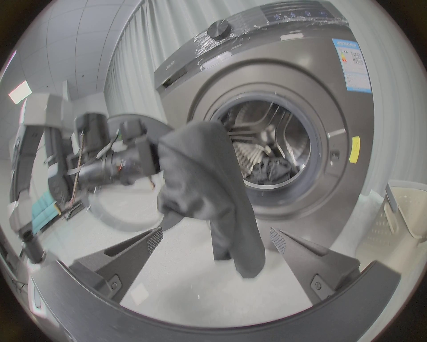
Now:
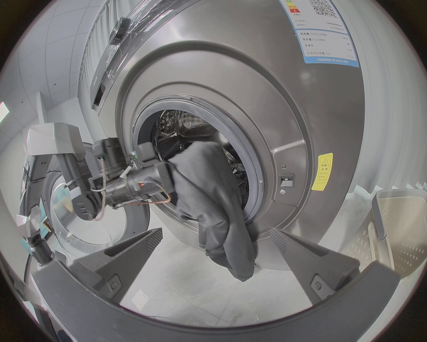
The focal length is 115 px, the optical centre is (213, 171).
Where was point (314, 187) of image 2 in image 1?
[350, 160]
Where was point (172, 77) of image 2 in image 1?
[270, 78]
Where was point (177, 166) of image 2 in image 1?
moved
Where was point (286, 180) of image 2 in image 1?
[334, 155]
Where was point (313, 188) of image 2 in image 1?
[349, 161]
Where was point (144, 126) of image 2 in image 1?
[226, 109]
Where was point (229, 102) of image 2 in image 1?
[306, 102]
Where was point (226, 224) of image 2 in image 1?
moved
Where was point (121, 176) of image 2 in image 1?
moved
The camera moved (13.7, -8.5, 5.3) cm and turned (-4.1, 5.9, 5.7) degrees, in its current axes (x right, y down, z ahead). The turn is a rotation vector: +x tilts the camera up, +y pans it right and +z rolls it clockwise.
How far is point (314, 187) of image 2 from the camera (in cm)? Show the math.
Same point in image 1: (350, 160)
Lens distortion: too large to triangulate
Estimated depth ≈ 12.5 cm
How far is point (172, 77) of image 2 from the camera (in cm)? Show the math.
Same point in image 1: (270, 78)
Lens distortion: too large to triangulate
Estimated depth ≈ 12.9 cm
